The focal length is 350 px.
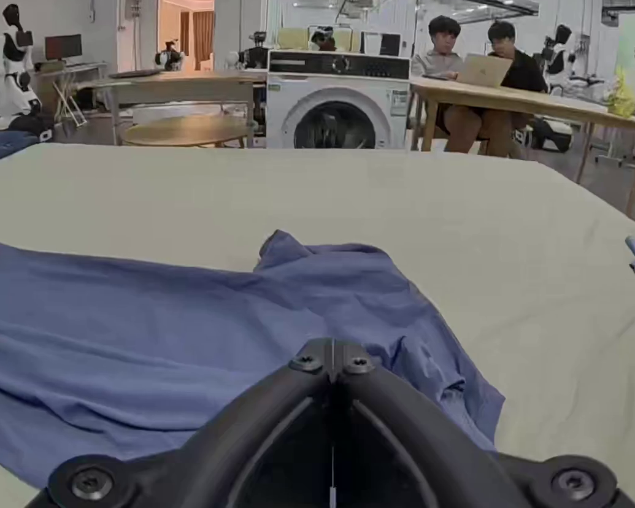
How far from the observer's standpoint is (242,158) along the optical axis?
33.71 inches

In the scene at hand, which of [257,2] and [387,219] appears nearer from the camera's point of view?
[387,219]

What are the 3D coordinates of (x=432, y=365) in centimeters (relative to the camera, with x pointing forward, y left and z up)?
(28.1, -9.5, -9.8)

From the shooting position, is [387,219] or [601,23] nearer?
[387,219]

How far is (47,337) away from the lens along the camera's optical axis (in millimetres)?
287

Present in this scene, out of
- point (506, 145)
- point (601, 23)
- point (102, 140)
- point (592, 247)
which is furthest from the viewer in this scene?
point (601, 23)

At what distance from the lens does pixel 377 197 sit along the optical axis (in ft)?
2.15

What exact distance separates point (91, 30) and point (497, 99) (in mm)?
6254

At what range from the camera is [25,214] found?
0.50m

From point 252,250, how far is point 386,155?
23.18 inches

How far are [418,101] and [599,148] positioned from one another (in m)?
4.05

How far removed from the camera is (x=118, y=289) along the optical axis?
14.08 inches

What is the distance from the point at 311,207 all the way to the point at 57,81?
15.852 ft

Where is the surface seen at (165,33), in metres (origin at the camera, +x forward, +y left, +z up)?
(5.166, 2.912, 3.938)

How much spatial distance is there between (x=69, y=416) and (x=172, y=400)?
94mm

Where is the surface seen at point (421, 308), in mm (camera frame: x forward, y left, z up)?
(365, -111, -61)

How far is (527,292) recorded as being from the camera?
1.322ft

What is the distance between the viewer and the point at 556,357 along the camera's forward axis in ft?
1.00

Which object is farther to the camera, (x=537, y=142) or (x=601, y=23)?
(x=601, y=23)

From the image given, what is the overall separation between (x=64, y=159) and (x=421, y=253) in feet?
3.11

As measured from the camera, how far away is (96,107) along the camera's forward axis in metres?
4.53

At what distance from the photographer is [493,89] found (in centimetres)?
148.9

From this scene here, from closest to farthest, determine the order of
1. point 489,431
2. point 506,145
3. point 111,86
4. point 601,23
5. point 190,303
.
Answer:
point 489,431, point 190,303, point 111,86, point 506,145, point 601,23
